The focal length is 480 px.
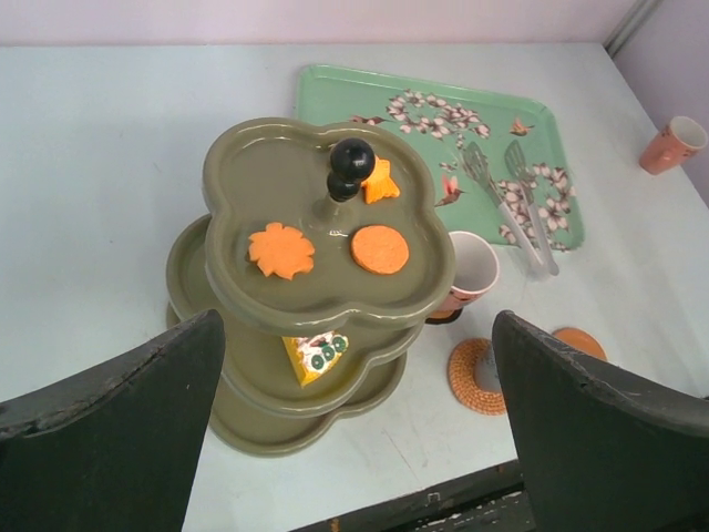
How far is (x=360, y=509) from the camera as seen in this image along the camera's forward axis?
0.507 meters

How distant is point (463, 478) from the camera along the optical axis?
21.43 inches

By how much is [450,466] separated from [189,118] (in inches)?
22.82

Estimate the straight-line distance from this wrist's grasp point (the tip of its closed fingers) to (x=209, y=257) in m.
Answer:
0.187

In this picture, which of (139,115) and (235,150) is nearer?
(235,150)

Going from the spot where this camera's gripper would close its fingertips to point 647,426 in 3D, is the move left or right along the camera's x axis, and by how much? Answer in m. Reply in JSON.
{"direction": "right", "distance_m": 0.045}

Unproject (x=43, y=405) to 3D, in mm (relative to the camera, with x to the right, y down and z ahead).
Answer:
(-51, 23, 79)

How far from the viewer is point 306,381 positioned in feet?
1.325

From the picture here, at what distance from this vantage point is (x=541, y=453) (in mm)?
111

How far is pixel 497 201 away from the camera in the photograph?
2.378ft

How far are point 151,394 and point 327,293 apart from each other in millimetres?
228

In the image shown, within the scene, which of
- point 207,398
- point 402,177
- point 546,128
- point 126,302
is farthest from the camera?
point 546,128

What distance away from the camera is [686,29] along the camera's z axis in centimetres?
86.5

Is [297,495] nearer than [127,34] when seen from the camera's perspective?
Yes

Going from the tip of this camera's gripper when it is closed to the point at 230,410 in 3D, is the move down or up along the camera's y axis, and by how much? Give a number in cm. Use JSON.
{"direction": "down", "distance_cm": 13.7}

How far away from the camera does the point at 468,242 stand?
56.5 centimetres

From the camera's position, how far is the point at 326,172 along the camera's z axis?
0.379m

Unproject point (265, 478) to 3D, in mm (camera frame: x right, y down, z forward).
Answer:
(-94, 224, 501)

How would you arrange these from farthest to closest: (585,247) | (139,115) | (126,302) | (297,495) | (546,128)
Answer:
(546,128), (585,247), (139,115), (126,302), (297,495)

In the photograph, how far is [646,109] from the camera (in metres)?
0.963

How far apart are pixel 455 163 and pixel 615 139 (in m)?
0.345

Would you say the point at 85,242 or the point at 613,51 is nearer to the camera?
the point at 85,242

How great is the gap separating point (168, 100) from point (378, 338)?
1.614 feet

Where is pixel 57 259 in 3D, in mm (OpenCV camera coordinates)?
(-348, -7, 559)

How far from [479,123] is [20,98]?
0.680 m

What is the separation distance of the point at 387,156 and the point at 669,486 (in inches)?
14.05

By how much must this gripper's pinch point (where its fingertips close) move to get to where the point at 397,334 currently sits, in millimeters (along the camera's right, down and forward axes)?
(41, 46, 301)
